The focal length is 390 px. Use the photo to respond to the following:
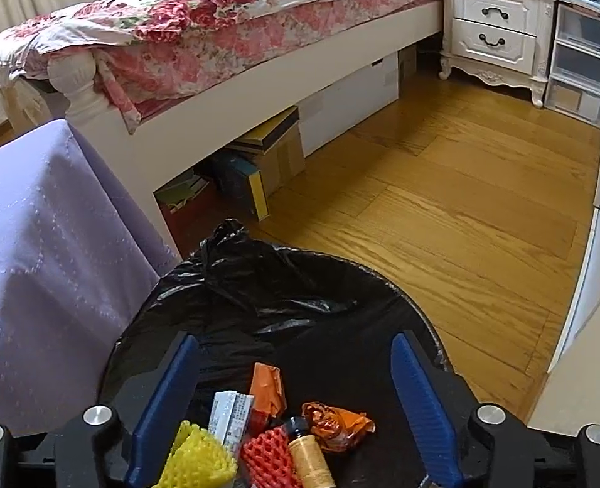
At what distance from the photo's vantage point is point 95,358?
10.67 inches

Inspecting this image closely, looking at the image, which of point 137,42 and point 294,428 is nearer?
point 294,428

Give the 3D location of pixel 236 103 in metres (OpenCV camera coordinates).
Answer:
(-0.158, -0.351, 0.919)

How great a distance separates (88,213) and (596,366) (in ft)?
1.880

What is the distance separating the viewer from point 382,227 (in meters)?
1.022

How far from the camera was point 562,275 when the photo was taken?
82.5 centimetres

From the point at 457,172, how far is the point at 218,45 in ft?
2.682

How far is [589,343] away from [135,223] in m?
0.626

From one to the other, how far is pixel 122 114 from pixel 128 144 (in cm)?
6.4

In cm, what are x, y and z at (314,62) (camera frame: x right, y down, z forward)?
(4.3, -53.7, 106.0)

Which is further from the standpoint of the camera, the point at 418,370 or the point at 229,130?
the point at 229,130

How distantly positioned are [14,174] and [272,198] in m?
0.900

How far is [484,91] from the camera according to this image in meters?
1.575

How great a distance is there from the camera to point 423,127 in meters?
1.375

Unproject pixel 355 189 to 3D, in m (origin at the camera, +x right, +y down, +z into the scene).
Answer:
(0.166, -0.161, 1.145)

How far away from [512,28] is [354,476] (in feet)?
5.753

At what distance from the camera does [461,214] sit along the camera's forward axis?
1024 mm

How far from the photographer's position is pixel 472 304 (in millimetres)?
813

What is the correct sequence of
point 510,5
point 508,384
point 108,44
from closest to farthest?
point 108,44 < point 508,384 < point 510,5

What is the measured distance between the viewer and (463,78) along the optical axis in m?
1.685

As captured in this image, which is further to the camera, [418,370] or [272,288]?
[272,288]

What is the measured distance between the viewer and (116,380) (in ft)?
0.931

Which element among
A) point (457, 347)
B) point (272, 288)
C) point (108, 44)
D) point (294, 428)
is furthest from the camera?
point (457, 347)
